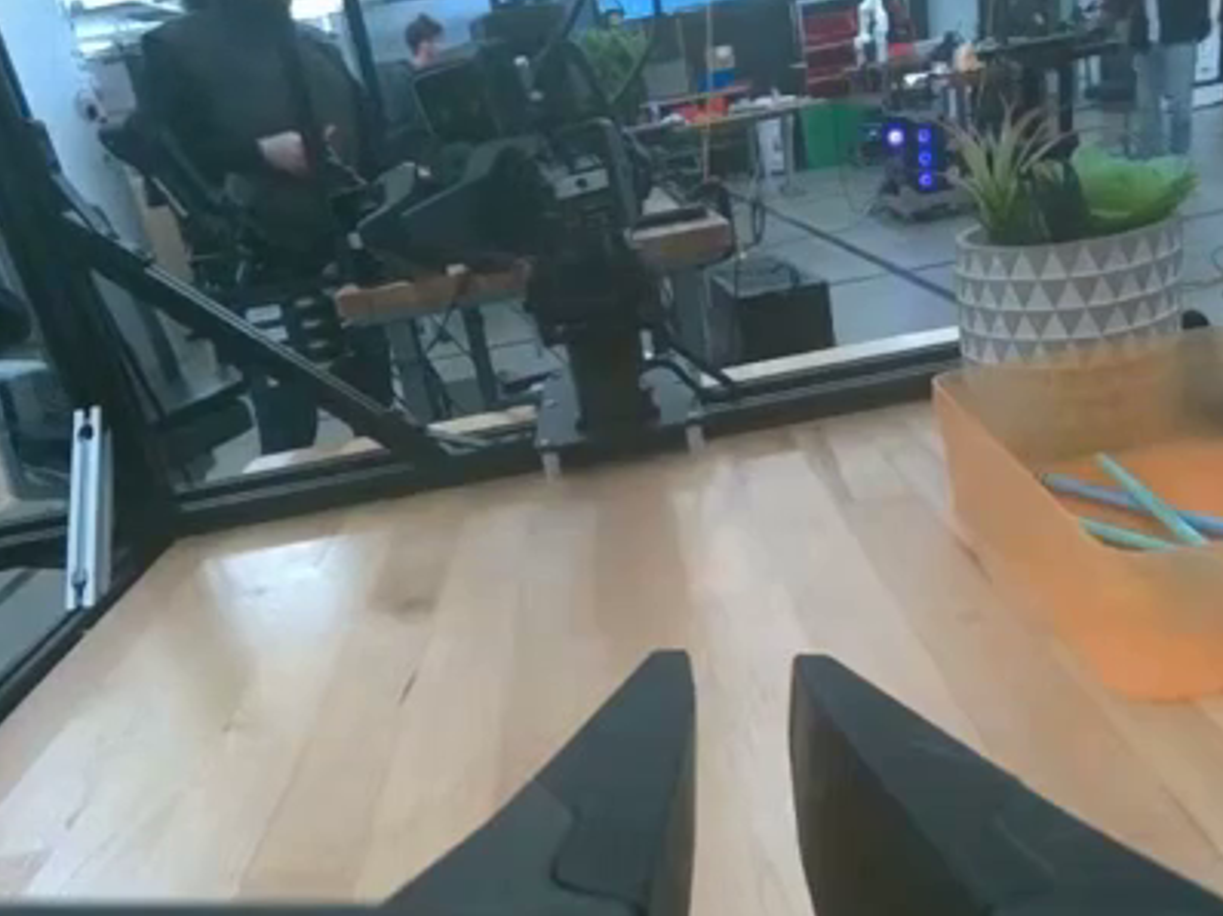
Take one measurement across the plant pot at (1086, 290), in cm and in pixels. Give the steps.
Physical size ≈ 12.8 cm
Opposite edges: (957, 297), (1177, 283)
Size in pixels = √((1177 - 957)² + (297 - 283)²) = 220 px
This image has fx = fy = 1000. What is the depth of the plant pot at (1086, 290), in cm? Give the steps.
Distance from the camera = focal length · physical size / size in pixels = 1000 · 12.8 / 220 = 58.2 cm
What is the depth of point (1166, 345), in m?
0.594
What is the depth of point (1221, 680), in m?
0.380
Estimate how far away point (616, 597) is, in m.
0.549
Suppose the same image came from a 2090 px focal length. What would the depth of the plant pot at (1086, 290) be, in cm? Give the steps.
Distance from the camera = focal length · physical size / size in pixels = 2090 · 12.8 / 220 = 121.6 cm
